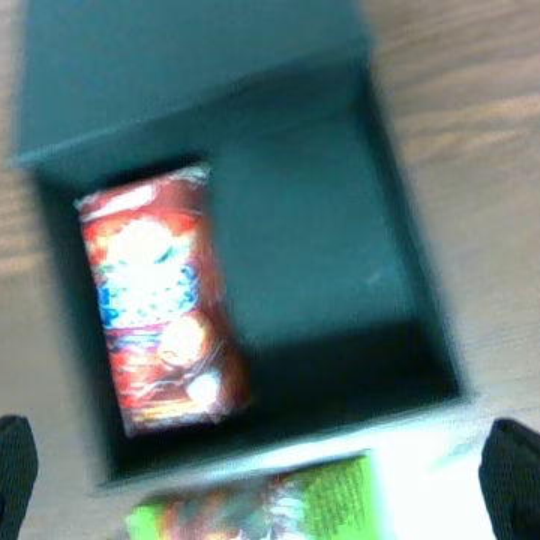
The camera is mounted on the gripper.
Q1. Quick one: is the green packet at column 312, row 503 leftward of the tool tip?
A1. No

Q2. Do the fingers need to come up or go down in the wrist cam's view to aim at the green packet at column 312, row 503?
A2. down

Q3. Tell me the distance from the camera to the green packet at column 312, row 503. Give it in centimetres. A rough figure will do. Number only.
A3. 29

